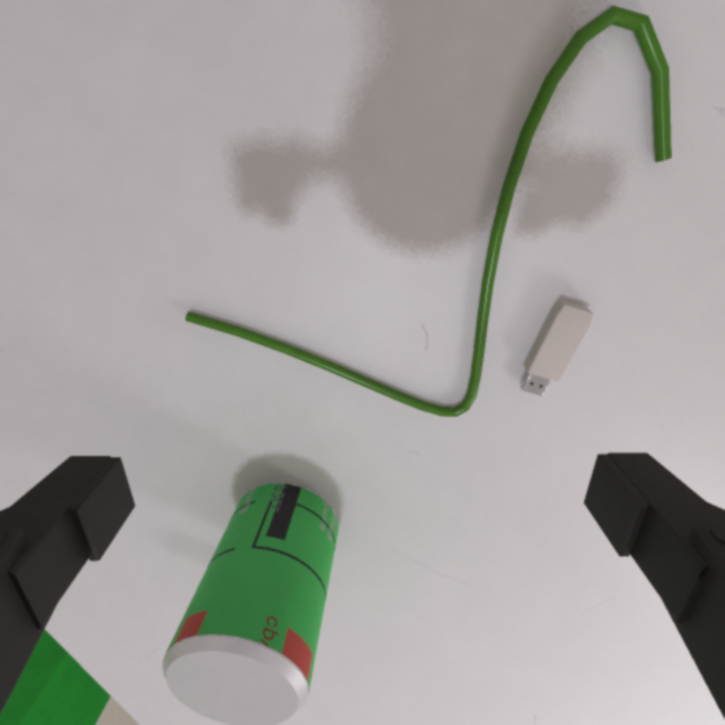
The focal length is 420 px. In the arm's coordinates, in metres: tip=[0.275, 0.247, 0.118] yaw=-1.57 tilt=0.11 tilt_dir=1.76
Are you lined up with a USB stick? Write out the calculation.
USB stick: pixel (556, 346)
Going straight down, the gripper lands at: (387, 292)
Gap right in the picture ≈ 0.088 m
Gap up in the picture ≈ -0.023 m
Picture right, in the arm's axes = (cos(yaw), sin(yaw)) = (cos(-1.57), sin(-1.57)) = (0.001, -1.000)
Picture up, in the arm's axes = (-sin(yaw), cos(yaw)) = (1.000, 0.001)
Move = gap right × picture right + gap up × picture up = 0.088 × (0.001, -1.000) + (-0.023) × (1.000, 0.001) = (-0.023, -0.088) m
Target = tip + move = (0.275, 0.247) + (-0.023, -0.088) = (0.252, 0.159) m
Length of the move = √((-0.023)² + (-0.088)²) = 0.091 m
Lined up (within 0.02 m)? 0.091 ≥ 0.02, so no
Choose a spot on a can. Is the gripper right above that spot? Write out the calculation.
Can: pixel (256, 610)
Going straight down, the gripper lands at: (387, 292)
Gap right in the picture ≈ -0.056 m
Gap up in the picture ≈ -0.133 m
Picture right, in the arm's axes = (cos(yaw), sin(yaw)) = (cos(-1.57), sin(-1.57)) = (0.001, -1.000)
Picture up, in the arm's axes = (-sin(yaw), cos(yaw)) = (1.000, 0.001)
Move = gap right × picture right + gap up × picture up = -0.056 × (0.001, -1.000) + (-0.133) × (1.000, 0.001) = (-0.133, 0.056) m
Target = tip + move = (0.275, 0.247) + (-0.133, 0.056) = (0.142, 0.303) m
Length of the move = √((-0.133)² + 0.056²) = 0.144 m
Lined up (within 0.02 m)? 0.144 ≥ 0.02, so no
